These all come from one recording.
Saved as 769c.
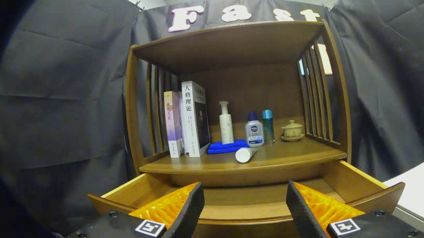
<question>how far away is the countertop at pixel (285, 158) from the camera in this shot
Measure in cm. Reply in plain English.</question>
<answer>The camera is 37.6 cm from the countertop at pixel (285, 158).</answer>
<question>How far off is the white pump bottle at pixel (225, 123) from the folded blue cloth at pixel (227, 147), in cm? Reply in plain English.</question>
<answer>The distance is about 10.2 cm.</answer>
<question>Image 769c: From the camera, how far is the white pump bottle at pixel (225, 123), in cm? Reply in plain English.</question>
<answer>60.4 cm.</answer>
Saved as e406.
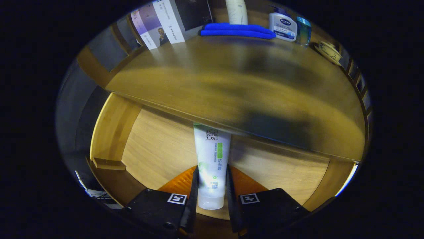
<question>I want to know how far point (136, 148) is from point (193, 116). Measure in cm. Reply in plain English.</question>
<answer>Around 22.4 cm.</answer>
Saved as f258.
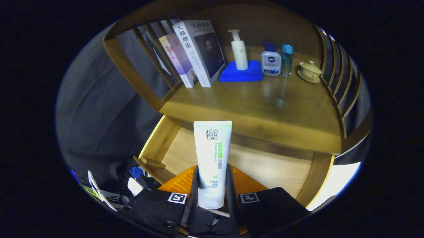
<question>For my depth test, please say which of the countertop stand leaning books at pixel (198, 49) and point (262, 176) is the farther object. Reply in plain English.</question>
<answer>Point (262, 176) lies farther out.</answer>
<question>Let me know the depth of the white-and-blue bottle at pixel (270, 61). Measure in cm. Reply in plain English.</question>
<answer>Depth: 23.4 cm.</answer>
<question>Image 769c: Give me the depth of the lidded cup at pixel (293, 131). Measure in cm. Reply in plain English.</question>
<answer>Roughly 55.0 cm from the viewpoint.</answer>
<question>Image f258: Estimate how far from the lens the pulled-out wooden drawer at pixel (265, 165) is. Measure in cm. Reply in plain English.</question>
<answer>Approximately 25.8 cm.</answer>
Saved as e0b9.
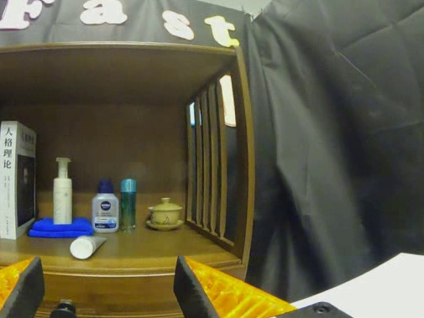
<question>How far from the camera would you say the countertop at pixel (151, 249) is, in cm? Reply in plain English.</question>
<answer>Roughly 45.5 cm from the viewpoint.</answer>
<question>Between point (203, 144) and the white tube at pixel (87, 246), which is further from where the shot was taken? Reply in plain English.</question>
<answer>It would be point (203, 144).</answer>
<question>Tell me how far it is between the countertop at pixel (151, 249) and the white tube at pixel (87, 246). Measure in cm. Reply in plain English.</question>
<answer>approx 12.5 cm</answer>
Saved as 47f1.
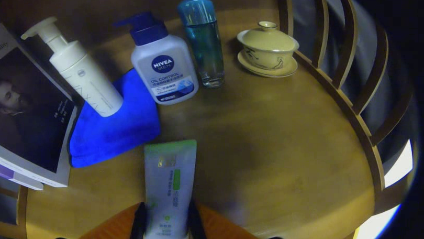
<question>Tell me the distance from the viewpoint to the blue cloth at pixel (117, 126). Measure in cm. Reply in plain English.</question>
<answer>It's roughly 17.9 cm from the lens.</answer>
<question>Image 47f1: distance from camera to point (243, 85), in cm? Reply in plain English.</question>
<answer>Roughly 23.1 cm.</answer>
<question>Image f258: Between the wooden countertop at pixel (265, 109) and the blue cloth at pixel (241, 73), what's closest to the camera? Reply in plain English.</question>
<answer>The nearer one is the wooden countertop.</answer>
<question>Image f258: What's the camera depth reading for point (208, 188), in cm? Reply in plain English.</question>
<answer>I'd say 11.3 cm.</answer>
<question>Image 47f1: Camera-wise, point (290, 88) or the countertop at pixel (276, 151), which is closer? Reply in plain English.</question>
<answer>Looks like the countertop at pixel (276, 151).</answer>
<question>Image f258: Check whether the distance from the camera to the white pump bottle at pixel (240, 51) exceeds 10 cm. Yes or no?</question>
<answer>yes</answer>
